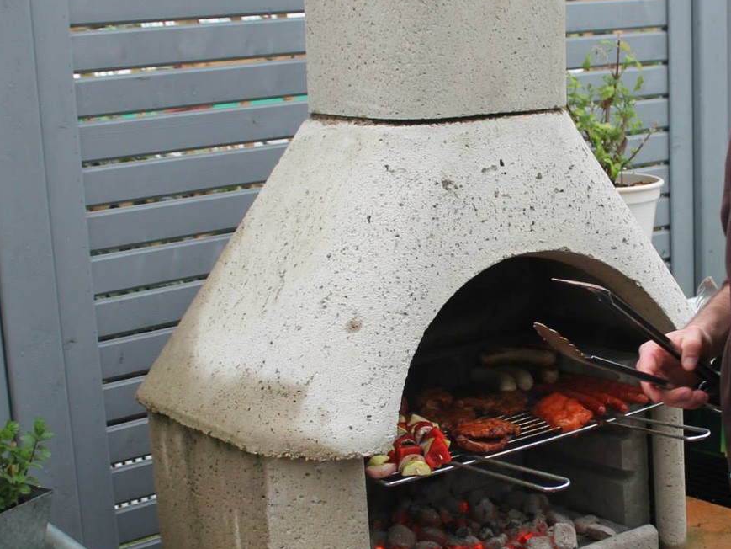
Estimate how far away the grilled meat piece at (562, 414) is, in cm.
326.2
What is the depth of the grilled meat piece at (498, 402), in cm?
342.4
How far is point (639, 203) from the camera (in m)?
4.105
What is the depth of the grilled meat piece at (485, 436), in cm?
311.5
